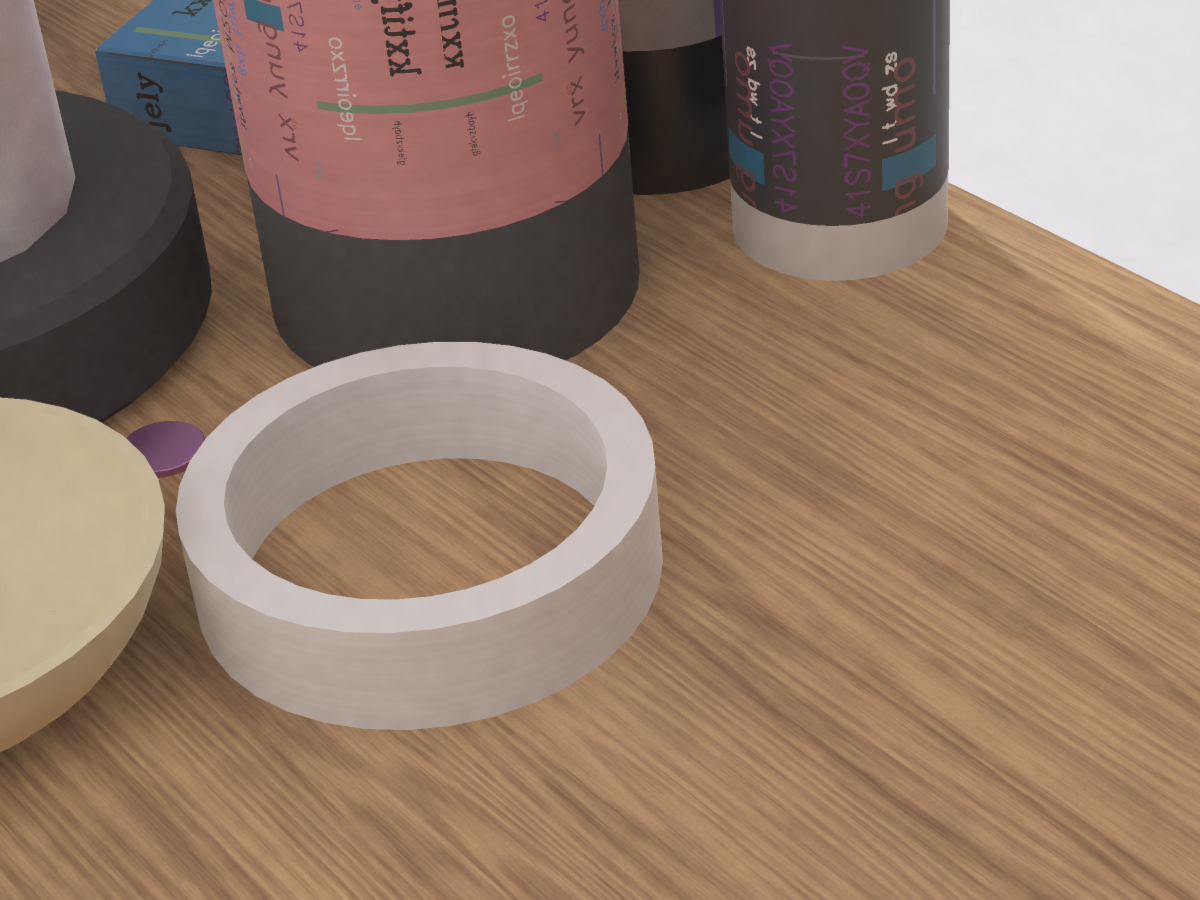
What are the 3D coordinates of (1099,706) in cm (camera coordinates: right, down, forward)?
(9.2, 4.7, 44.7)

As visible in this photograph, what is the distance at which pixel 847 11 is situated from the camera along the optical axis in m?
0.529

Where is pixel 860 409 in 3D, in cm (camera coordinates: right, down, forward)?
(5.7, -0.9, 52.8)

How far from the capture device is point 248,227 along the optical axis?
2.004ft

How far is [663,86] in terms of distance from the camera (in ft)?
1.937

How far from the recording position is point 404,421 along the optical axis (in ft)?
1.701

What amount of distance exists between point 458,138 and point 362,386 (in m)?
0.056

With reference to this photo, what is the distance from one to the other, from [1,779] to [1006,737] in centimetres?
18.6

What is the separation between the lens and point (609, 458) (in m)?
0.480

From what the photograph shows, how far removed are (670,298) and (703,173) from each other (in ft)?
0.168

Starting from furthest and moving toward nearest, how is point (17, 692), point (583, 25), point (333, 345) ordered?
point (333, 345), point (583, 25), point (17, 692)

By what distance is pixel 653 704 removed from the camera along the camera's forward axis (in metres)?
0.457

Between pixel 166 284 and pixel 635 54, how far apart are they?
0.416 feet

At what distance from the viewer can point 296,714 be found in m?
0.462

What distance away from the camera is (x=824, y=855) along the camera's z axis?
0.422 m

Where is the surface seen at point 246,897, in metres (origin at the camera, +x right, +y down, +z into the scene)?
(-0.062, 0.078, 0.425)

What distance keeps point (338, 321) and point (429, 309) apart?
0.023 m

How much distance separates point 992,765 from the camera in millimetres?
437

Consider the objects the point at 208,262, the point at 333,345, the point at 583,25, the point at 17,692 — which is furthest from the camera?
the point at 208,262

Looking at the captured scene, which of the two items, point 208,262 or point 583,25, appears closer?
point 583,25

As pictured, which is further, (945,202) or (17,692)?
(945,202)

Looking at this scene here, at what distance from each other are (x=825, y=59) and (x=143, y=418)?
172 millimetres
